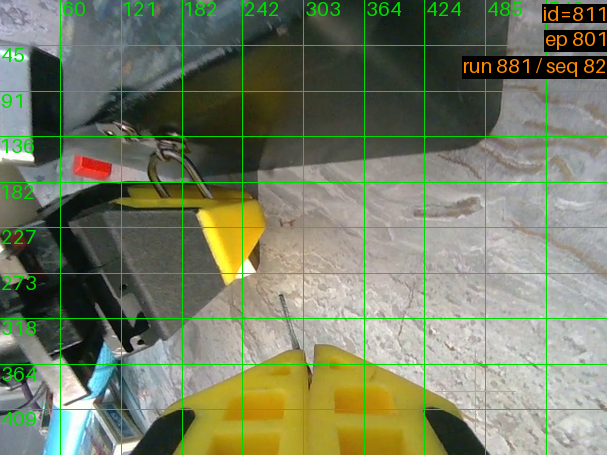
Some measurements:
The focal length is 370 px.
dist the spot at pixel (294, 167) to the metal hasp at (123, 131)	7.9 cm.
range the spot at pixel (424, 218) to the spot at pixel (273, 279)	8.4 cm.
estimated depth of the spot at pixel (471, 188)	12.3 cm.
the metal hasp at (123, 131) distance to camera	14.6 cm.
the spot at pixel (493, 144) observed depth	12.0 cm.
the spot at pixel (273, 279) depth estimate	18.6 cm.
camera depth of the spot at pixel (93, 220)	13.6 cm.
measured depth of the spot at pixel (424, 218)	13.4 cm.
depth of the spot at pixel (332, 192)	16.7 cm.
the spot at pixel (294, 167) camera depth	18.8 cm.
